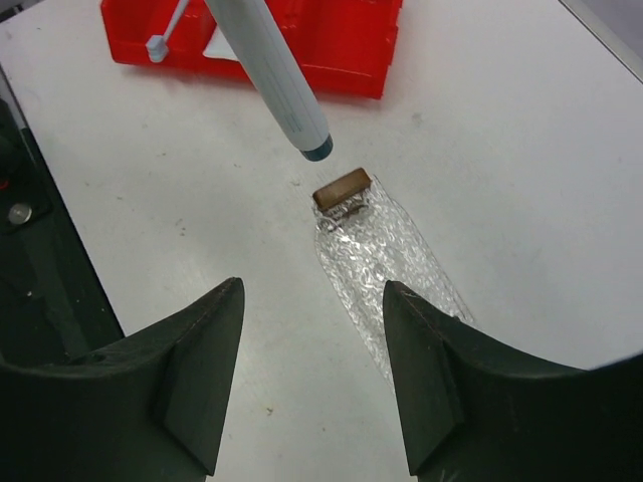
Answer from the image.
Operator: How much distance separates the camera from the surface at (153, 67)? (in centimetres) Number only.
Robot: 54.5
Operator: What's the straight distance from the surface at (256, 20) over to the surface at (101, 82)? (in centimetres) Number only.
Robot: 45.1
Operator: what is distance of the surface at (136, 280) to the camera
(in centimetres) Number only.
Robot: 47.5
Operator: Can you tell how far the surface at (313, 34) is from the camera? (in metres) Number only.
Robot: 0.533
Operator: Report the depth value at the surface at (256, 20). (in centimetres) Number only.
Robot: 20.8
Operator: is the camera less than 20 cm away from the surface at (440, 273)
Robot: no
